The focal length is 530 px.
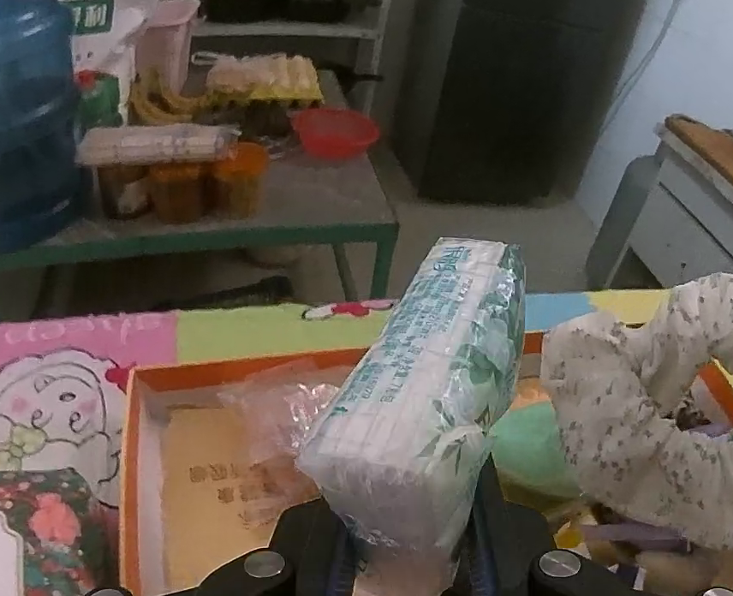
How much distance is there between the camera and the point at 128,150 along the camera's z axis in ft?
2.517

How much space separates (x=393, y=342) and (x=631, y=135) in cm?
202.4

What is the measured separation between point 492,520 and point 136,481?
150mm

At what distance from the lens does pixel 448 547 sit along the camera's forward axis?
8.6 cm

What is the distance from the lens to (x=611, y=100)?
1.825m

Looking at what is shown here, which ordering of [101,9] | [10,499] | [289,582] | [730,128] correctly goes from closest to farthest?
1. [289,582]
2. [10,499]
3. [101,9]
4. [730,128]

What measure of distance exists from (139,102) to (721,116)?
164.2 centimetres

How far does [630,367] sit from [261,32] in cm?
179.2

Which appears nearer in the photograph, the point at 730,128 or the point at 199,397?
the point at 199,397

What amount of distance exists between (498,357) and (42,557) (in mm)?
142

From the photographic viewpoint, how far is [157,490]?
0.647 feet

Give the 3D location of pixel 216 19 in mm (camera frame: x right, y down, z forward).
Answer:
(-532, -953, 1585)

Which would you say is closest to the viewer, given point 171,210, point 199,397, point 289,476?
point 289,476

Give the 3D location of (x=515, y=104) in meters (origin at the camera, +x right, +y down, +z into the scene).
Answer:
(0.518, -0.702, 1.757)

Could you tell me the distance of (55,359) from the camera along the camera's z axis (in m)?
0.244

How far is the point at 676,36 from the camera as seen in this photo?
1.439 metres

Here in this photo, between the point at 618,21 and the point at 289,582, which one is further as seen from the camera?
the point at 618,21

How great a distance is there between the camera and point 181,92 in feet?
3.796

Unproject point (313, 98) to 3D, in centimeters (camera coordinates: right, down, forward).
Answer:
(-13.3, -48.0, 120.7)

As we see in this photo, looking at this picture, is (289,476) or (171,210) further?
(171,210)

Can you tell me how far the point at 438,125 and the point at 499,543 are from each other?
1.815m

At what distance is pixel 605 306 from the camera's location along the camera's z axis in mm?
332

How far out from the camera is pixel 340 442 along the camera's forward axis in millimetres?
82
